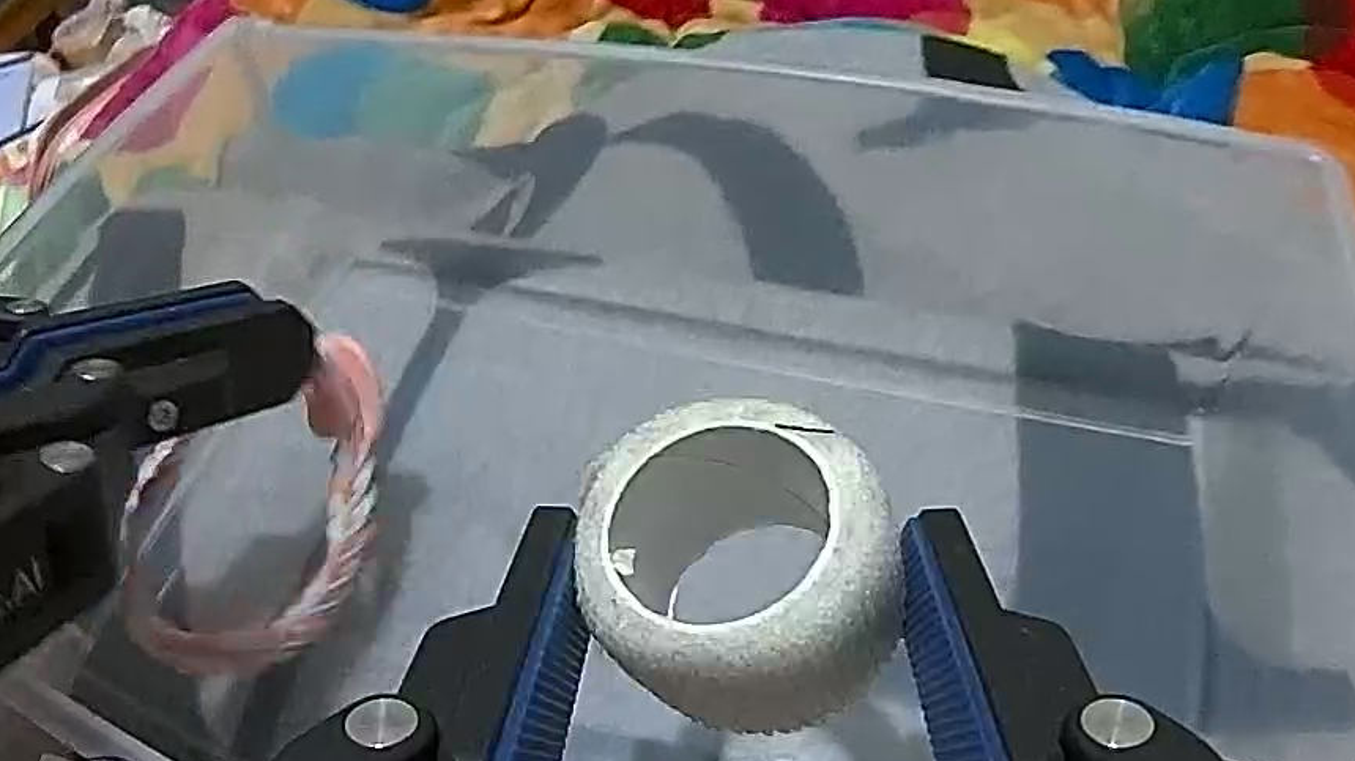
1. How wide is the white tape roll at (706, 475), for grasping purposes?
3.6 cm.
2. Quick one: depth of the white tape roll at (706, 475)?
11.9 cm.
